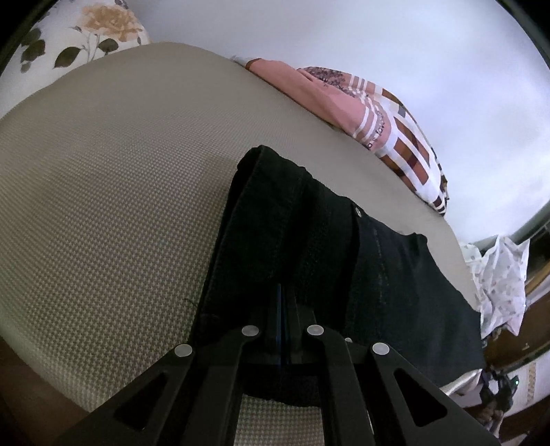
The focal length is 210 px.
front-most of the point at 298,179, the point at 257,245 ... The point at 257,245.
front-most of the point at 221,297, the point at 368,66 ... The point at 221,297.
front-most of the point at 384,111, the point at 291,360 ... The point at 291,360.
